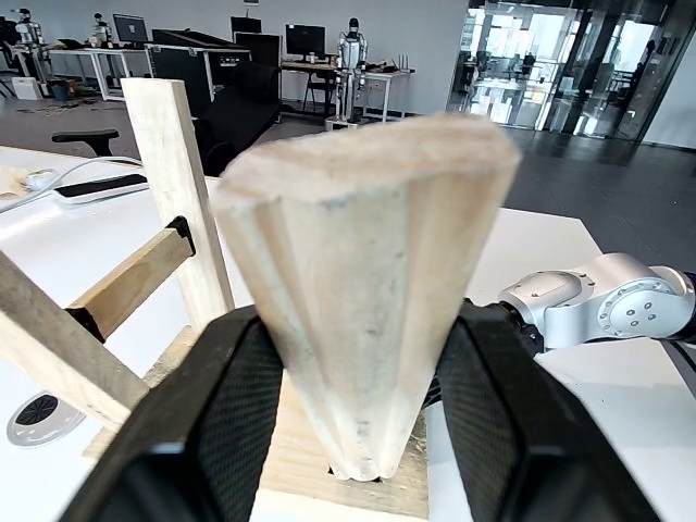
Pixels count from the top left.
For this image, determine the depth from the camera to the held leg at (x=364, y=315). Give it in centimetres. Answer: 6.7 centimetres
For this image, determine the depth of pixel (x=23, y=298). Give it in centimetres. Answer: 12.1 centimetres
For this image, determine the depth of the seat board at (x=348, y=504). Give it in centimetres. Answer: 20.7 centimetres
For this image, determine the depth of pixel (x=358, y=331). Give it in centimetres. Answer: 7.0 centimetres
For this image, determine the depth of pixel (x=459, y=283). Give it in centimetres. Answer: 6.6 centimetres
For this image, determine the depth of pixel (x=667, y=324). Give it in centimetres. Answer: 24.4 centimetres
